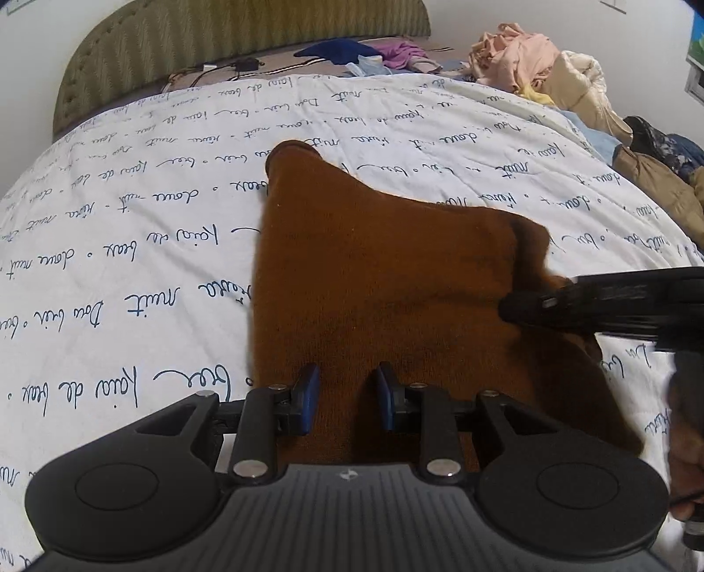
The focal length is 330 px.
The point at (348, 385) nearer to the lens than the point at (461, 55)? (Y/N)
Y
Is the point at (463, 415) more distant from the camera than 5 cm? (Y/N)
Y
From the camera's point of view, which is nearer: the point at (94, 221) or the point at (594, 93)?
the point at (94, 221)
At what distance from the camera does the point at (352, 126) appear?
around 37.1 cm
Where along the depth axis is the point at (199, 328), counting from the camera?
around 19.6 cm
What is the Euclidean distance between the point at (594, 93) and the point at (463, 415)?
around 87.3 cm
